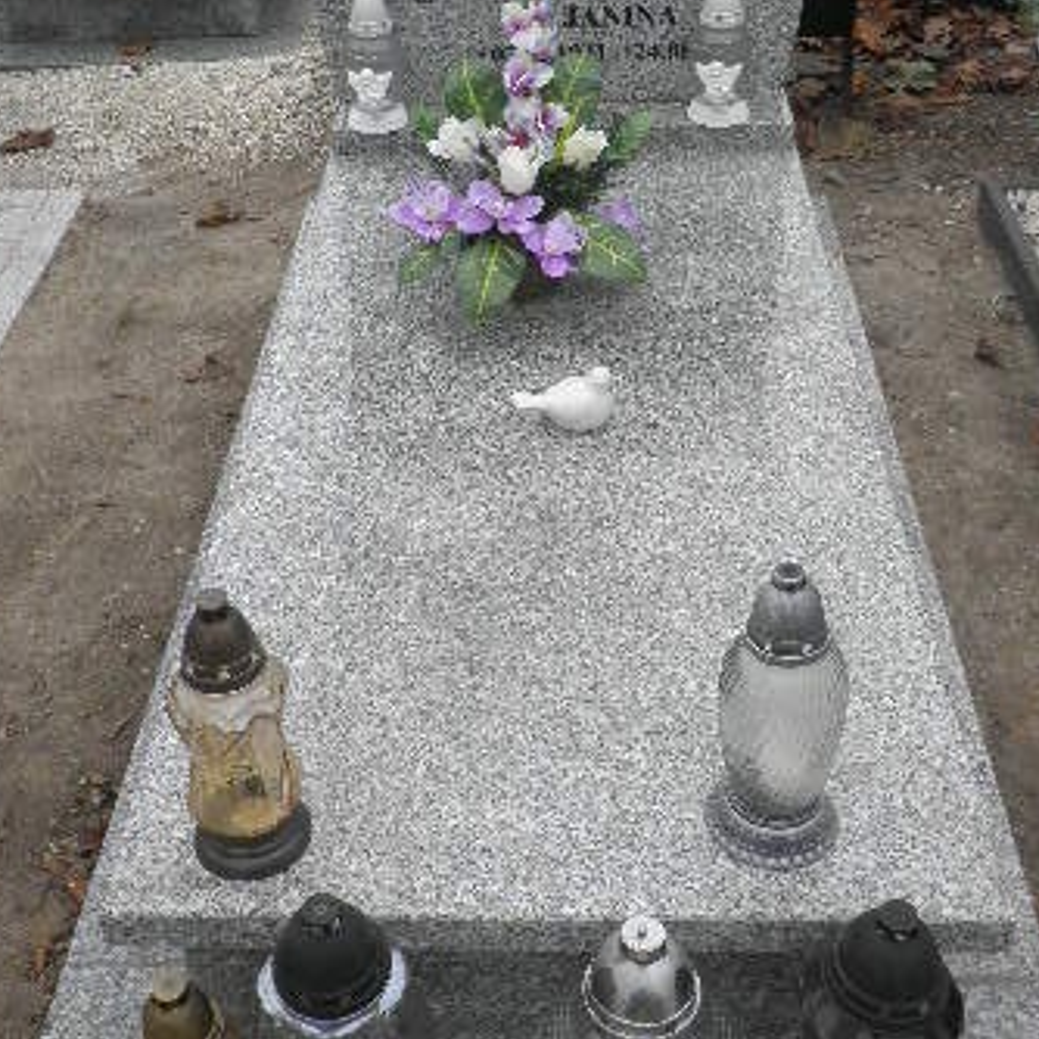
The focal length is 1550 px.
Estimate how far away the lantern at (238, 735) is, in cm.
147.8
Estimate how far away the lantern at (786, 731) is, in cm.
146.6
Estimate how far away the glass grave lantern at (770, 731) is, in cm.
146.6
